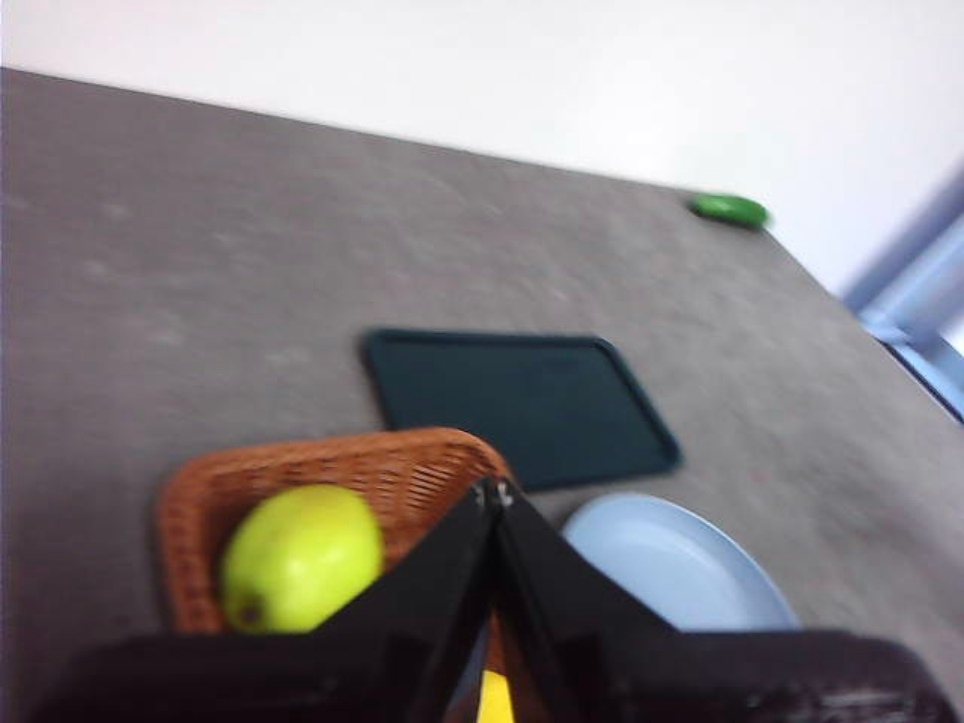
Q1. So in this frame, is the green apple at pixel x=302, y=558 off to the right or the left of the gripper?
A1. Left.

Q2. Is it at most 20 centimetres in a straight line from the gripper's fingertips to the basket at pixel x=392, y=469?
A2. No.

